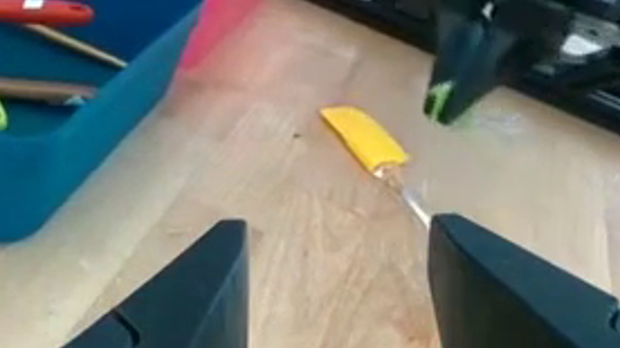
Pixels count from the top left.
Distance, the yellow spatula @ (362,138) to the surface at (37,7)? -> ~204 millimeters.
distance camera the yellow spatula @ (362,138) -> ~451 millimeters.
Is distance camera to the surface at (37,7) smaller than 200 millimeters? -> No.
